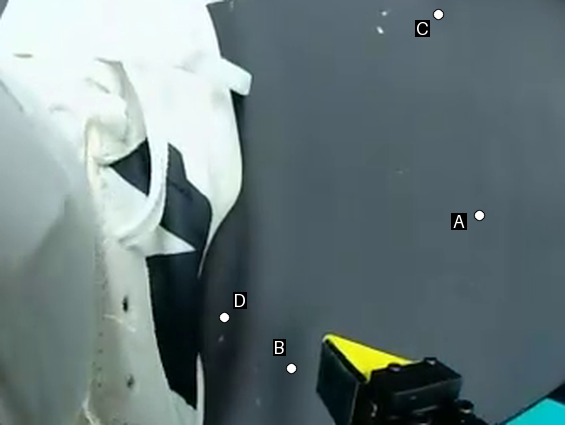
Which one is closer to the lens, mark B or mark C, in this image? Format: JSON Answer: {"value": "mark B"}
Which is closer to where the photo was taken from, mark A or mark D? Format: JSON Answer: {"value": "mark D"}
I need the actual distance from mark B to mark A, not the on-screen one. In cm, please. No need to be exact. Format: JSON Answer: {"value_cm": 15}
